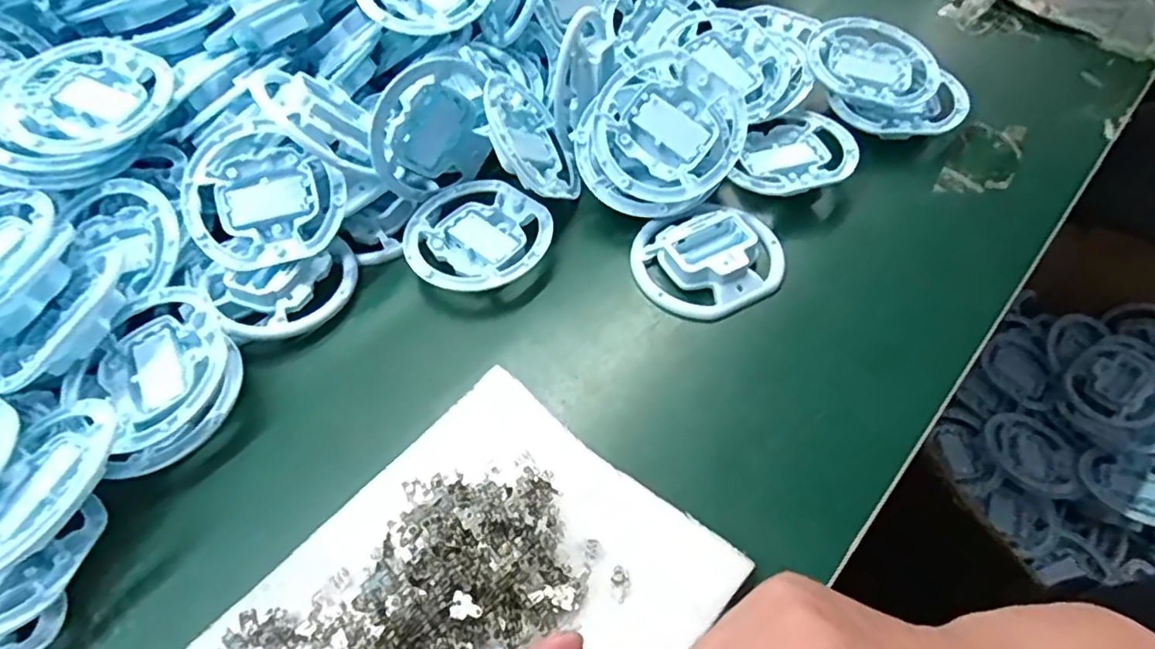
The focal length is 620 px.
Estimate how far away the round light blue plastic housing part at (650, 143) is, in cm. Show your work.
Opposite edges: (711, 71), (606, 205)
Actual size ≈ 12.1 cm
Size in the image = √((711 − 606)² + (205 − 71)²) = 170 px
Depth = focal length × actual size / size in the image = 620 × 12.1 / 170 = 44.1 cm
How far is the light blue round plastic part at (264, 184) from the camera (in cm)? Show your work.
Opposite edges: (180, 194), (347, 194)
Actual size ≈ 11.4 cm
Size in the image = 347 − 180 = 167 px
Depth = focal length × actual size / size in the image = 620 × 11.4 / 167 = 42.3 cm
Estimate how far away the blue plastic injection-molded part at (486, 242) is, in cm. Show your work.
Opposite edges: (403, 236), (553, 236)
Actual size ≈ 10.8 cm
Size in the image = 553 − 403 = 150 px
Depth = focal length × actual size / size in the image = 620 × 10.8 / 150 = 44.6 cm
